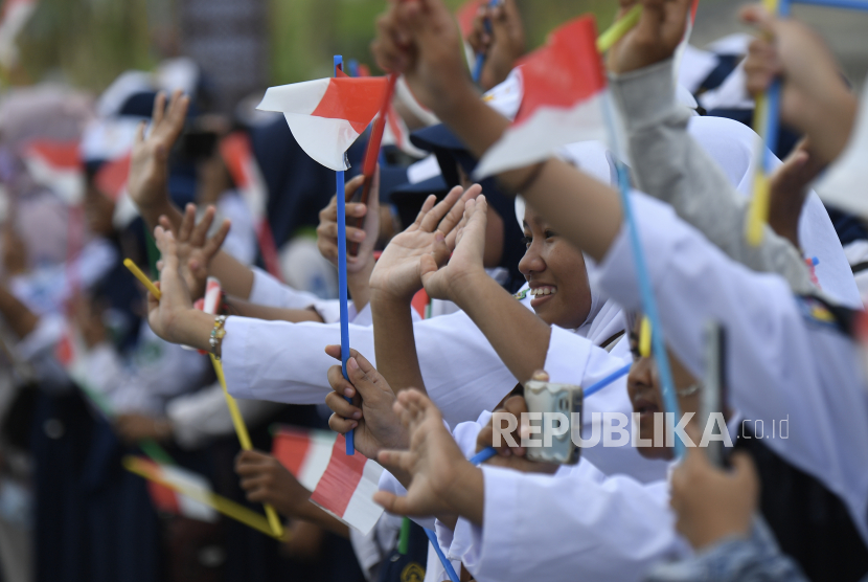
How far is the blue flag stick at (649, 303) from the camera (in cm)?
639.8
